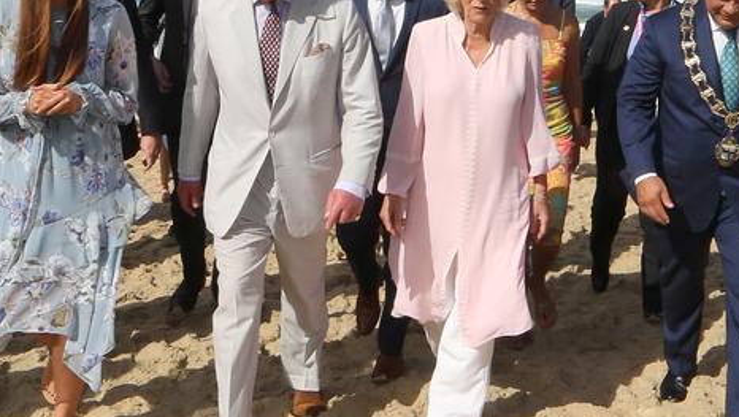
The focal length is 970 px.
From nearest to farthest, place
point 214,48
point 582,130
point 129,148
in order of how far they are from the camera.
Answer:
point 214,48, point 129,148, point 582,130

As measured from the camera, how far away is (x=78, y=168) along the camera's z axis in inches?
143

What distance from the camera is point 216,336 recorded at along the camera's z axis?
3.63 metres

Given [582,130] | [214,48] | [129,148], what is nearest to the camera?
[214,48]

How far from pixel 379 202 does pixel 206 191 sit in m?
1.28

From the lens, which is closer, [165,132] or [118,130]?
[118,130]

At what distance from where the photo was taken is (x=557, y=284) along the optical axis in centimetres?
610

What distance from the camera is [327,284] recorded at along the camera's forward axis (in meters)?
6.19

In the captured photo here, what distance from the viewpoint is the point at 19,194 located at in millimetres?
3584

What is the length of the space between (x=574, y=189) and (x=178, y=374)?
17.8ft

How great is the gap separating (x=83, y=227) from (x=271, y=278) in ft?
9.01

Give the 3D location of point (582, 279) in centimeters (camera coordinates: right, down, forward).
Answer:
(136, 46, 618)

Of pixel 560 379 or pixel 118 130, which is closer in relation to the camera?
pixel 118 130

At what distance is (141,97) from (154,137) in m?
0.17

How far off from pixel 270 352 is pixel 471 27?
2.12 metres

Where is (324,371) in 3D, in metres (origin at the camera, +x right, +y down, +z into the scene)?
(-0.22, 0.79, 4.69)

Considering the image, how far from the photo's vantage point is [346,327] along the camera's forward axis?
533 centimetres

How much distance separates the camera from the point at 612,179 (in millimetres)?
5545

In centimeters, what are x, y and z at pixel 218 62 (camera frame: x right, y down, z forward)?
(-56, -54, 357)

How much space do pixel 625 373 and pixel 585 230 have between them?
303cm

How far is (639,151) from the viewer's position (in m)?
3.92

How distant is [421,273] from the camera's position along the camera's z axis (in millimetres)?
3855

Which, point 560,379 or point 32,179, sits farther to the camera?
point 560,379
